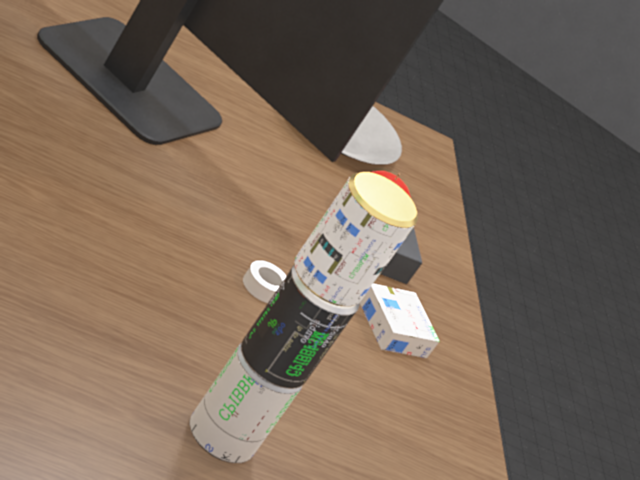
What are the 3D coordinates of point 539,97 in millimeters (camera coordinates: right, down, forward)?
(630, -409, 5139)

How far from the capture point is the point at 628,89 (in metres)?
5.15

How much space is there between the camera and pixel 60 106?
6.975 ft

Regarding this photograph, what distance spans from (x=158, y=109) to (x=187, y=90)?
3.41 inches

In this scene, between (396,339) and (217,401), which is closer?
(217,401)

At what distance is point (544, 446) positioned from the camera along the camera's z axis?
3722mm

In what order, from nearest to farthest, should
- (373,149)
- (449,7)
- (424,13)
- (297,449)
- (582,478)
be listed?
(297,449) → (424,13) → (373,149) → (582,478) → (449,7)

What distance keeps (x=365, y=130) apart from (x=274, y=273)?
0.48 metres

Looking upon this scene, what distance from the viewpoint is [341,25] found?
2076mm

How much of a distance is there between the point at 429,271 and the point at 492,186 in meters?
2.27

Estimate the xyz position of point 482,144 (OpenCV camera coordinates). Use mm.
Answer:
(426, -250, 4694)

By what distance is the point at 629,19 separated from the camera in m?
5.08

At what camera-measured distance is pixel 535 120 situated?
4997 millimetres

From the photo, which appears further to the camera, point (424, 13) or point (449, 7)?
point (449, 7)

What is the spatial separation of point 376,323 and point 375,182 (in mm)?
474

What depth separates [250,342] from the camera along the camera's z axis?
171.9 centimetres

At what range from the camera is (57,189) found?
1.99m
